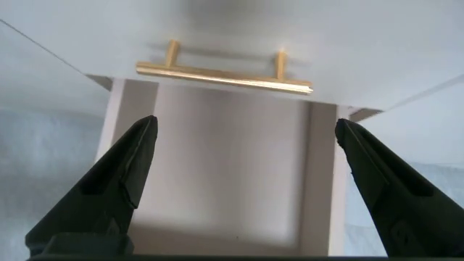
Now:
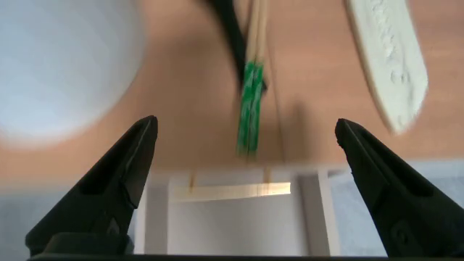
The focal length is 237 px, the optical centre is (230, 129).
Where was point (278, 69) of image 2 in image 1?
out of view
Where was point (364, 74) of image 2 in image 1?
out of view
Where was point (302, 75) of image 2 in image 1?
out of view
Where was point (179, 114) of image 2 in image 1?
out of view
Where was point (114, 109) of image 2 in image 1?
out of view
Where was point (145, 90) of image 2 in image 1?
out of view
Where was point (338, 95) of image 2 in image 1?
out of view
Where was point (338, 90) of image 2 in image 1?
out of view
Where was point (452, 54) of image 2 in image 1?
out of view
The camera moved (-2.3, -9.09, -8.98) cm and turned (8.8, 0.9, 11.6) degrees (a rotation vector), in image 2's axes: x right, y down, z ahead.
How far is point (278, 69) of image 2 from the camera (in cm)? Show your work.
Same point in image 1: out of view, so can't triangulate
Depth by eye ≈ 19.6 cm
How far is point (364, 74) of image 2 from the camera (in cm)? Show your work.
Same point in image 1: out of view, so can't triangulate
Depth by eye ≈ 19.1 cm
